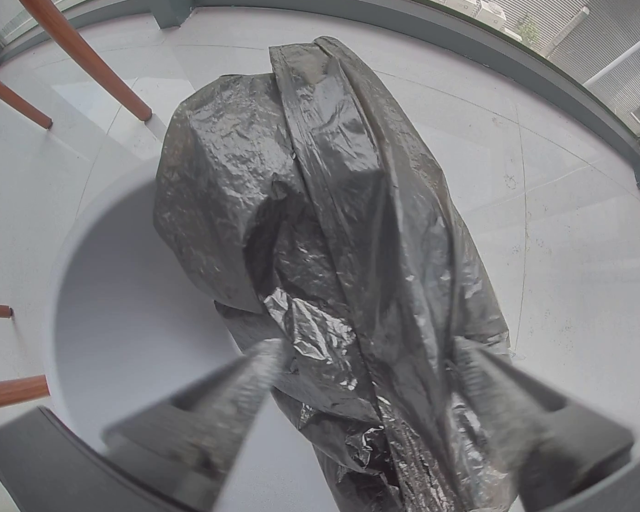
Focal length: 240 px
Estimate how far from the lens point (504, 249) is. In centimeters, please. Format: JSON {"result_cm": 32.8}
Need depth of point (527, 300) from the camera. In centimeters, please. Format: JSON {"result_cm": 32.2}
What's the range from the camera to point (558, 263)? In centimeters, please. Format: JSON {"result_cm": 32.6}
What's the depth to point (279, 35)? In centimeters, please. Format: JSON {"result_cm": 34.9}
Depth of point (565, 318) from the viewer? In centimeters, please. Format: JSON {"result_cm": 31.9}
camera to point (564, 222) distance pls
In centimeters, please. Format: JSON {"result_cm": 33.1}
